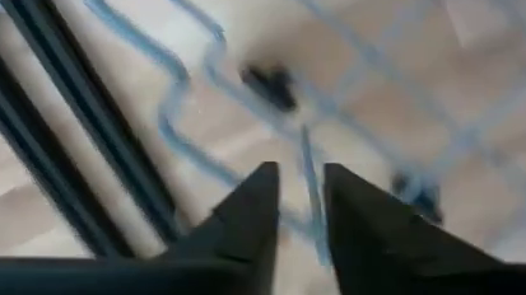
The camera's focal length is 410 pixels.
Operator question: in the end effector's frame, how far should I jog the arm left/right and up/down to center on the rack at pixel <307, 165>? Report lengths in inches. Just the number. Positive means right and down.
[0.8, 3.3]
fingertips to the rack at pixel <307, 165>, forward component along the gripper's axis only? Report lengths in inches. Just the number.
6.8
